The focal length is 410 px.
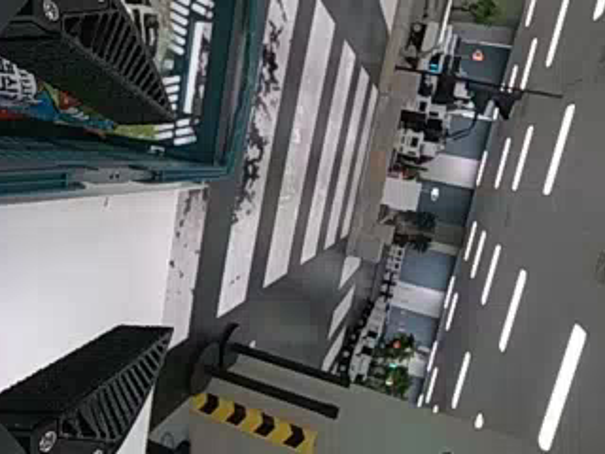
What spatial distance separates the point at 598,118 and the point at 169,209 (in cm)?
532.0

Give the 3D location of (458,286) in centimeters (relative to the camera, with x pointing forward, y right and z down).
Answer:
(1231.9, 476.3, 181.9)

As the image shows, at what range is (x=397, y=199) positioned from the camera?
869.4 cm

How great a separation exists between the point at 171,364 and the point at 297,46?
2178 mm

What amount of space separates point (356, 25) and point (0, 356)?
432.2cm

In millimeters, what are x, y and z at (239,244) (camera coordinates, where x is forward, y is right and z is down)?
(2695, -409, 117)

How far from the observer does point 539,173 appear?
6.343m

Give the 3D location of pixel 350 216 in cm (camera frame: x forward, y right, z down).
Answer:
(632.9, 75.1, -16.1)

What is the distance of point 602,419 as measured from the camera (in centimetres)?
291.1

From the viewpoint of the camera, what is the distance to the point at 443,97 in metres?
9.207

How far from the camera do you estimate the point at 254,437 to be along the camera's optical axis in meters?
2.476

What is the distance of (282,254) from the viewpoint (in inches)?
141.24

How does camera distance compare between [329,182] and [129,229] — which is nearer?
[129,229]

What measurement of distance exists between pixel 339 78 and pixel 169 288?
2743mm

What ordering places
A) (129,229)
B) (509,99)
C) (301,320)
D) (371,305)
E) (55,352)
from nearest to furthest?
(55,352), (129,229), (301,320), (509,99), (371,305)

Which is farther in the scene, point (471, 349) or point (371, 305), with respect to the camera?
point (371, 305)

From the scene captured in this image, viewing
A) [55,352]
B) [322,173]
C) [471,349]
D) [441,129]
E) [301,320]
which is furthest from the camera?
[441,129]

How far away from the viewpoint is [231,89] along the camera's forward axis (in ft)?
1.295

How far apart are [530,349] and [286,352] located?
292.5cm

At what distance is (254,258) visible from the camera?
2.984m

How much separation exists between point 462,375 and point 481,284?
198.0 cm

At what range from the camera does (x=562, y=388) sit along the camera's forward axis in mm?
3642

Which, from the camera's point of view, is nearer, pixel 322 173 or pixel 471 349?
pixel 322 173
